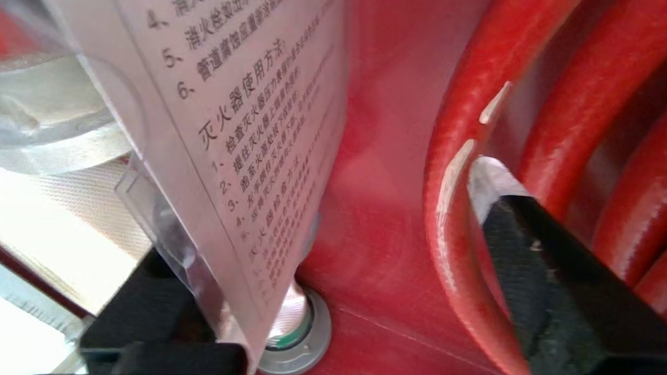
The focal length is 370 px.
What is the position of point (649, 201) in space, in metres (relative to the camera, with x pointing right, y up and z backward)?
(0.094, -0.004, -0.108)

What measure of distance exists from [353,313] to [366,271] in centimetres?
11.2

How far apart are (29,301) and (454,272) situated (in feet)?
1.279

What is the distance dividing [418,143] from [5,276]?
0.366m

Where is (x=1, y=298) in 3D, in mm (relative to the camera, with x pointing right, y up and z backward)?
(-294, -99, -320)

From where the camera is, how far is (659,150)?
104 mm

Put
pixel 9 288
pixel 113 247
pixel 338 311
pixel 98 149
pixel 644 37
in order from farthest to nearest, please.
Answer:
1. pixel 338 311
2. pixel 9 288
3. pixel 113 247
4. pixel 98 149
5. pixel 644 37

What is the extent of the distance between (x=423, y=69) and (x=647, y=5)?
0.346 ft

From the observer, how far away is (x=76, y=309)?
395 millimetres

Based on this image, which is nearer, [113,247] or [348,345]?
[113,247]

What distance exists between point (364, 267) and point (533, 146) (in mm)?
253

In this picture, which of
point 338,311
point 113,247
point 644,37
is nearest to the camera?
point 644,37

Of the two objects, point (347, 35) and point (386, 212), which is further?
point (386, 212)

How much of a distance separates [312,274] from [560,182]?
32.4 centimetres

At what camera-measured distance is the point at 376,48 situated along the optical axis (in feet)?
0.609

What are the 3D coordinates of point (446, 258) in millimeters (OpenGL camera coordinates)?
(52, -32, -168)

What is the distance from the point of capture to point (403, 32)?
0.572 feet

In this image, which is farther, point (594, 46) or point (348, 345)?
point (348, 345)

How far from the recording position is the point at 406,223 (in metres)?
0.279

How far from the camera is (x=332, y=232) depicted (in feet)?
1.086

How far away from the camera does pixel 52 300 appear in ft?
1.187

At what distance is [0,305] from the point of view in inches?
12.96

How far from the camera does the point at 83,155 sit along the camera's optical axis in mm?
156
